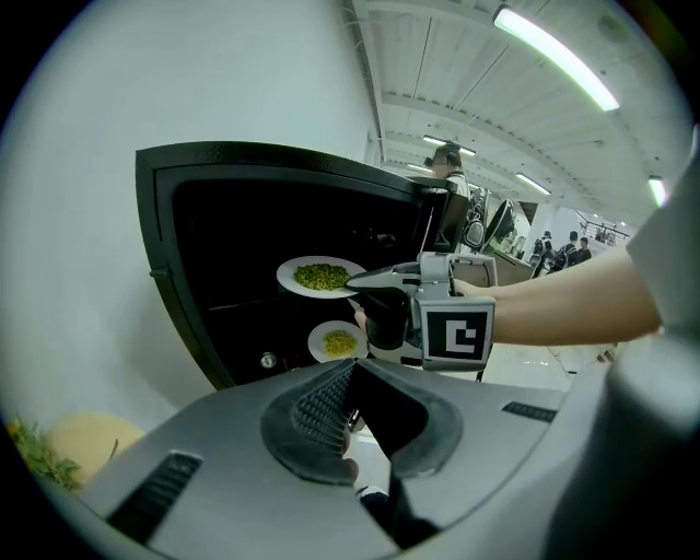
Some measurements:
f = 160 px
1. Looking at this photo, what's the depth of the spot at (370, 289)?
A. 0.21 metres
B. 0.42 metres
A. 0.21 metres
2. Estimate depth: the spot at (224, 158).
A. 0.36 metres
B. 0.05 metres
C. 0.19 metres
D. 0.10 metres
D. 0.10 metres
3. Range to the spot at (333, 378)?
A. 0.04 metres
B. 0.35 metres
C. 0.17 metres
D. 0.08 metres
D. 0.08 metres
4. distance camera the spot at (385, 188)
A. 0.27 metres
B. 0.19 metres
B. 0.19 metres
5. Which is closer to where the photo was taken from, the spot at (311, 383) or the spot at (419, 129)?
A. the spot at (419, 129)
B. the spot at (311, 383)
B. the spot at (311, 383)
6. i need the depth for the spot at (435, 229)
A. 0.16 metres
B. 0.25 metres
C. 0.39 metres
B. 0.25 metres
